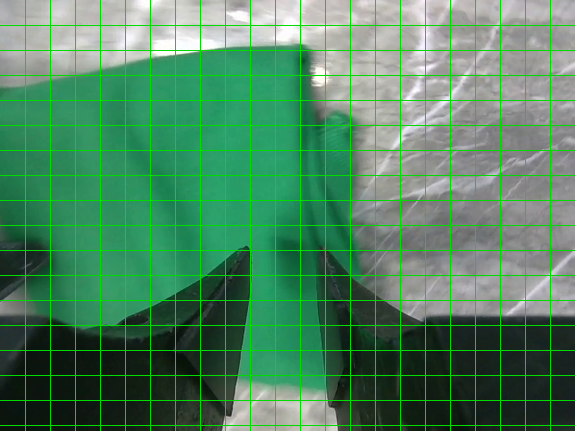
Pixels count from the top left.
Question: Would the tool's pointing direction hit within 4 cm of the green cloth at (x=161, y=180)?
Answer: nope

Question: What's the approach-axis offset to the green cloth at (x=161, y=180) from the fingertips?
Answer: 4.9 cm

